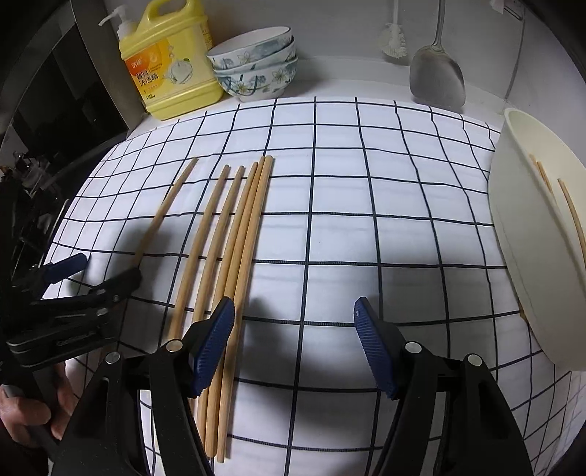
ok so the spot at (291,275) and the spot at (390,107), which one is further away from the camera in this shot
the spot at (390,107)
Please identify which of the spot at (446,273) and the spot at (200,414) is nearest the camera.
the spot at (200,414)
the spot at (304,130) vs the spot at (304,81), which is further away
the spot at (304,81)
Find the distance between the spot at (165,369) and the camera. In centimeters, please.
6.0 cm
